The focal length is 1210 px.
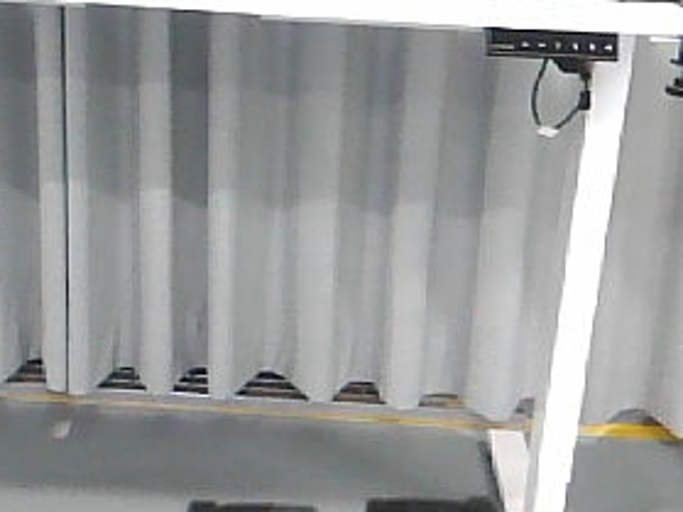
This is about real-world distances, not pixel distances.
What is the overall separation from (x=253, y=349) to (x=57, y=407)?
34.5 cm

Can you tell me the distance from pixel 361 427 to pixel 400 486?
183 millimetres

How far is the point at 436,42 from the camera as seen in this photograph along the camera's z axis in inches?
72.58

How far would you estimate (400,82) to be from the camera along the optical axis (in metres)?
1.906

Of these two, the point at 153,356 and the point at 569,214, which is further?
the point at 153,356

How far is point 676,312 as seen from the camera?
2.033m

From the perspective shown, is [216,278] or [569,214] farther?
[216,278]

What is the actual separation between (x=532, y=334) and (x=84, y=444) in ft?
2.527

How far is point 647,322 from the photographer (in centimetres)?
207.6

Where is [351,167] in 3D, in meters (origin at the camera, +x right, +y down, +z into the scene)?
(0.016, -0.143, 1.959)

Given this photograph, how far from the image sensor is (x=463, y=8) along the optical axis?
1.156m

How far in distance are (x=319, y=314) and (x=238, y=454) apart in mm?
270

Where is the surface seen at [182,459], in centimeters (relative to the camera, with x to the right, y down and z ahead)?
(-25.4, 32.5, 192.7)

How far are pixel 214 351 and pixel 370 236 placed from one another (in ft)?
1.085

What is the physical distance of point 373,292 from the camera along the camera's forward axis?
2.061m

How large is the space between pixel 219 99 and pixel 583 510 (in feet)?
2.815

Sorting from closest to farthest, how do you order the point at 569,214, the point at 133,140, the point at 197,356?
the point at 569,214 < the point at 133,140 < the point at 197,356

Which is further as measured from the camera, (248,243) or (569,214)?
(248,243)

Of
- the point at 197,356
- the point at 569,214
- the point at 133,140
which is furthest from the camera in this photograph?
the point at 197,356

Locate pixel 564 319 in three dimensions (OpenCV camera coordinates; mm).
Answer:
(283, 82, 1541)

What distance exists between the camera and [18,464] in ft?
6.196

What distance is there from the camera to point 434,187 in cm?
196.2

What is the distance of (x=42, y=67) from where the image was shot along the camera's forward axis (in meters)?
1.860
